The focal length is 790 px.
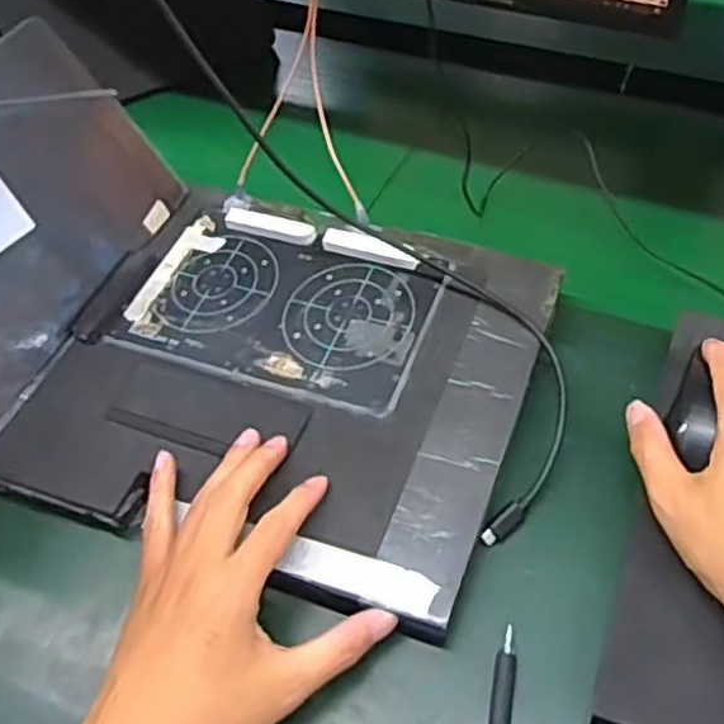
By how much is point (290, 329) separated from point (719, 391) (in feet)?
0.904

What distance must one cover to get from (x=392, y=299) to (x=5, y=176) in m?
0.265

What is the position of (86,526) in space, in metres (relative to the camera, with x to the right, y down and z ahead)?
(-0.160, 0.093, 0.511)

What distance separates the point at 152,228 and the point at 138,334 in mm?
95

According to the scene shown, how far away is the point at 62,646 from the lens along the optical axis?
48.1cm

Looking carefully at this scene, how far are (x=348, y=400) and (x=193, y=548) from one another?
12.9 cm

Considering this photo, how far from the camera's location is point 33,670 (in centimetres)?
47.5

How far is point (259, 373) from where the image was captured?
20.84 inches

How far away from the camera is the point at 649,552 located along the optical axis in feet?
1.392

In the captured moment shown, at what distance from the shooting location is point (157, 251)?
60.1cm

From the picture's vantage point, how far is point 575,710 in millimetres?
425

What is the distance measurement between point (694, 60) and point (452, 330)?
16.21 inches

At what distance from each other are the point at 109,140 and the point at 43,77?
0.197 feet

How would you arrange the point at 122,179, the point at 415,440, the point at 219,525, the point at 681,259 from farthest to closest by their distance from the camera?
the point at 681,259
the point at 122,179
the point at 415,440
the point at 219,525

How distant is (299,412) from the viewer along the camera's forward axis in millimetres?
508

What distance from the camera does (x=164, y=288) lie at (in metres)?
0.581

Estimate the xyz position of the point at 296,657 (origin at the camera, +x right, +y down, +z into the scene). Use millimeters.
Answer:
(-29, 140, 418)

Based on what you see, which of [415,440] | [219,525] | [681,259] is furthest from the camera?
[681,259]

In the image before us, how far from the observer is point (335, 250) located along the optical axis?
578mm

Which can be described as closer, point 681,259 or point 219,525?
point 219,525

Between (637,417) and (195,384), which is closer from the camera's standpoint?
(637,417)

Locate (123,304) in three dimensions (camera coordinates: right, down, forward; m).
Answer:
(-0.162, -0.044, 0.570)

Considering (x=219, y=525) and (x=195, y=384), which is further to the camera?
(x=195, y=384)
